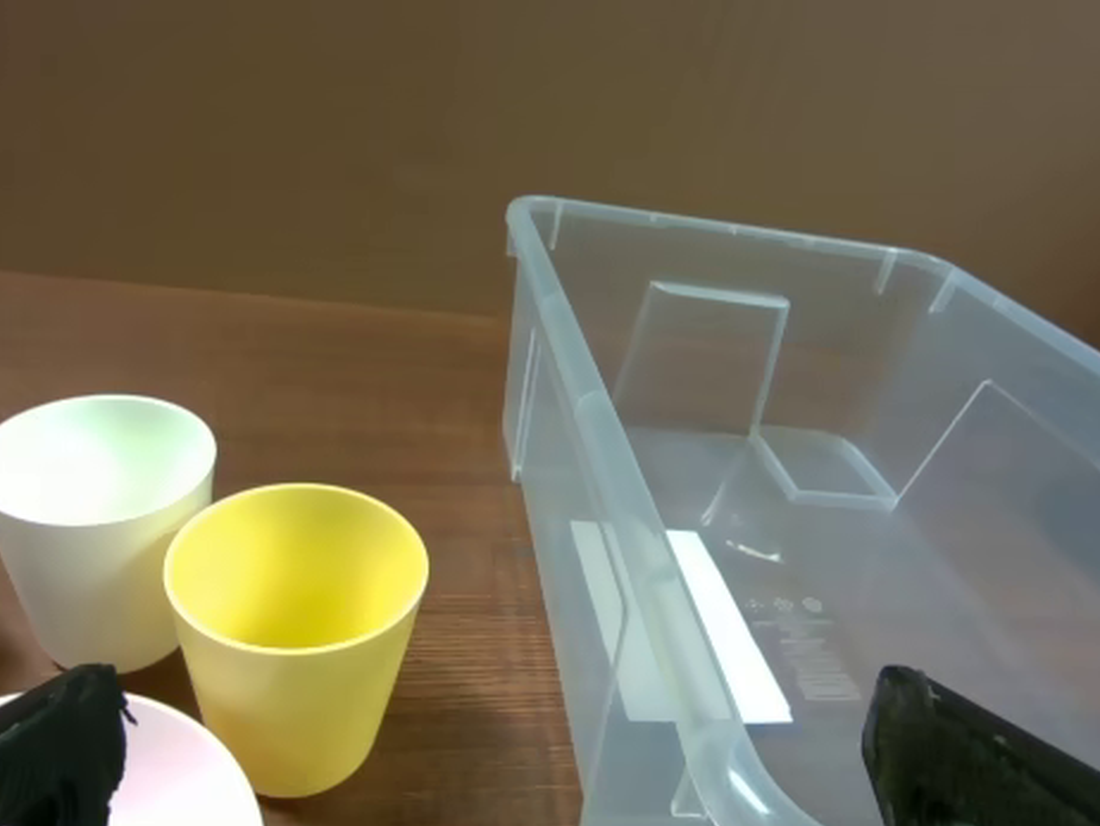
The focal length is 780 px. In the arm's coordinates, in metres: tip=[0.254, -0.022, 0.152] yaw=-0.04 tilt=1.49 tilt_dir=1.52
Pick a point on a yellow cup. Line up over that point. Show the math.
Yellow cup: pixel (298, 560)
Going straight down, the gripper lands: below the image
Error right in the image ≈ -0.053 m
Error up in the image ≈ 0.142 m
Image right, in the arm's axes = (cos(yaw), sin(yaw)) = (cos(-0.04), sin(-0.04)) = (0.999, -0.040)
Image up, in the arm's axes = (-sin(yaw), cos(yaw)) = (0.040, 0.999)
Move = error right × image right + error up × image up = -0.053 × (0.999, -0.040) + 0.142 × (0.040, 0.999) = (-0.047, 0.144) m
New position = tip + move = (0.254, -0.022) + (-0.047, 0.144) = (0.207, 0.122) m
Distance to move = √((-0.047)² + 0.144²) = 0.151 m
Lined up to begin with (within 0.02 m)? 0.151 ≥ 0.02, so no
